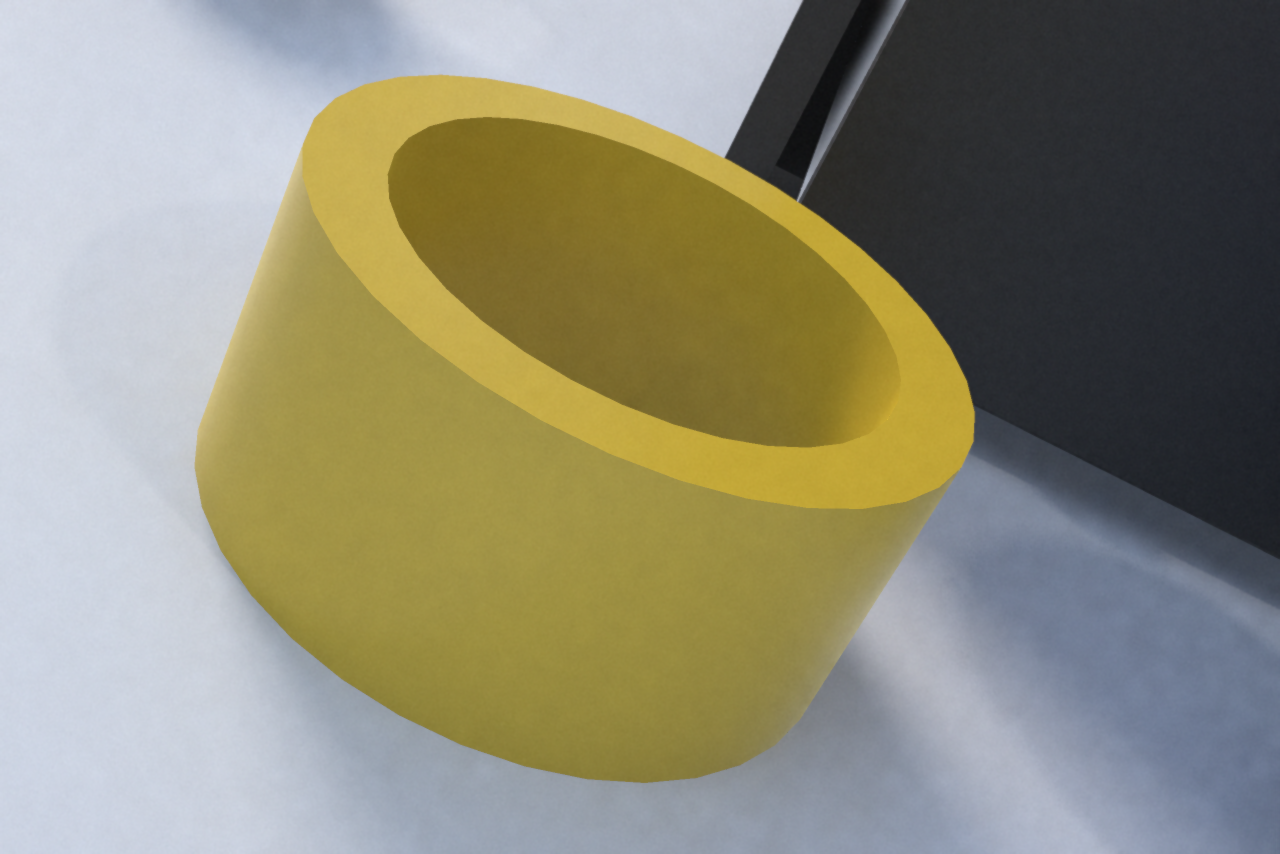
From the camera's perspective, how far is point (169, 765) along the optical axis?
0.211 meters

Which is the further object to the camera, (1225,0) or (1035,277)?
(1035,277)

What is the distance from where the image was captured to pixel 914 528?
0.790 ft

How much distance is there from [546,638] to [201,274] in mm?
105

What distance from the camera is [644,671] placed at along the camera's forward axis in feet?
0.748

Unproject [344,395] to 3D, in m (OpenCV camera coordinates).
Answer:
(-0.035, -0.004, 0.222)

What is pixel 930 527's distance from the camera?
0.328 metres

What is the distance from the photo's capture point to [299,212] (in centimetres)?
23.1

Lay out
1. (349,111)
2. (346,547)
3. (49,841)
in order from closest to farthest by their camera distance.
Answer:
(49,841) < (346,547) < (349,111)

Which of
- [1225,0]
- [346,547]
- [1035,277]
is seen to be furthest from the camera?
[1035,277]

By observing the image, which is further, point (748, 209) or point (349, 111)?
point (748, 209)

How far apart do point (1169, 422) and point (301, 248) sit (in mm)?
181

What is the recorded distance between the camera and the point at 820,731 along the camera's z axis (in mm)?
267

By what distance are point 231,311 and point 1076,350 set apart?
0.152 meters

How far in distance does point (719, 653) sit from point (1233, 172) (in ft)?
0.479

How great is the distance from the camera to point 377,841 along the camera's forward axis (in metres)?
0.214

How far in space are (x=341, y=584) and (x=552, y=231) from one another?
0.082 m

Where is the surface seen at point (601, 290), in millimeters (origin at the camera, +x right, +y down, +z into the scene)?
(-6, -22, 297)

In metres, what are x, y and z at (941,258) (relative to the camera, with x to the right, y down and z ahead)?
(0.055, -0.031, 0.335)

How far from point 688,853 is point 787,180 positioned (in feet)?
0.677

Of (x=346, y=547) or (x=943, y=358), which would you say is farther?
(x=943, y=358)

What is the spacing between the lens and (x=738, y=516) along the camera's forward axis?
0.216m

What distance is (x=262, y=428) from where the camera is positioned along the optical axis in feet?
0.771
